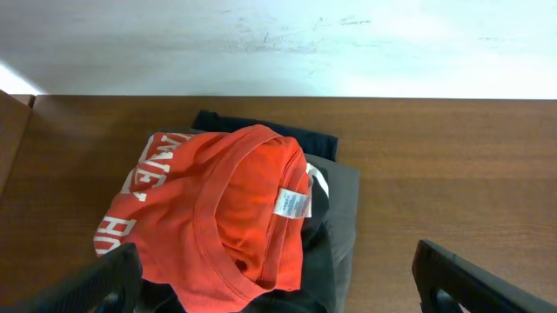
(1) How big is the gap between the gripper tips and the shirt at <218, 218>?
Solution: 197 mm
